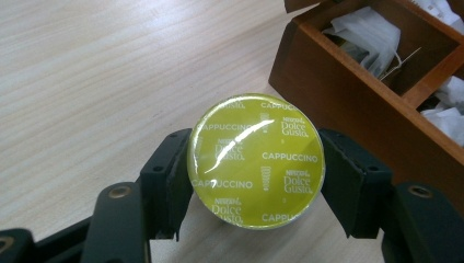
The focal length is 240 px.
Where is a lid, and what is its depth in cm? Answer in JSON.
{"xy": [256, 163], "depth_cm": 7.8}
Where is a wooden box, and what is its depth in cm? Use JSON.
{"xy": [358, 106], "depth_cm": 11.3}
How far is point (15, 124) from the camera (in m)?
0.138
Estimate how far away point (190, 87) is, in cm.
15.9
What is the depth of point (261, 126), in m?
0.082
